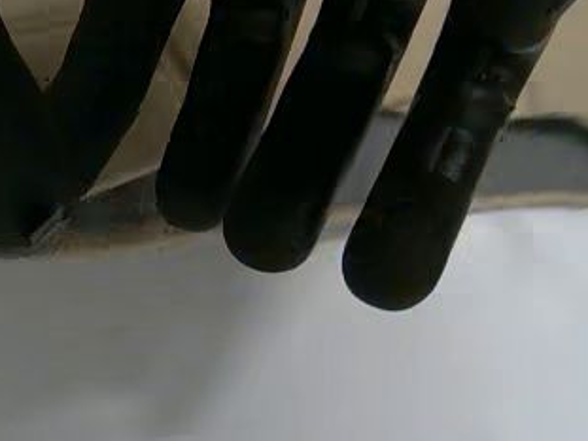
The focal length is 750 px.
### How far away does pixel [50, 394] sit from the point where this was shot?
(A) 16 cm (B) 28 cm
A

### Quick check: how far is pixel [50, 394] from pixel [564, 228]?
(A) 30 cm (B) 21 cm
B

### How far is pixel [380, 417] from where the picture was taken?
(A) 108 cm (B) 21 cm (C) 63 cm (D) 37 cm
B

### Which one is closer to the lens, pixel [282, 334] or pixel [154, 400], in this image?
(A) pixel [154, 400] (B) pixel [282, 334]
A

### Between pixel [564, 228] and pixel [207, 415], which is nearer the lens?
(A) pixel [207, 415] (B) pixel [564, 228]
A

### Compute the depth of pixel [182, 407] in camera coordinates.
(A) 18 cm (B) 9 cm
A

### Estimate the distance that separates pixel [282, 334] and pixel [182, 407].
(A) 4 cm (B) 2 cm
A

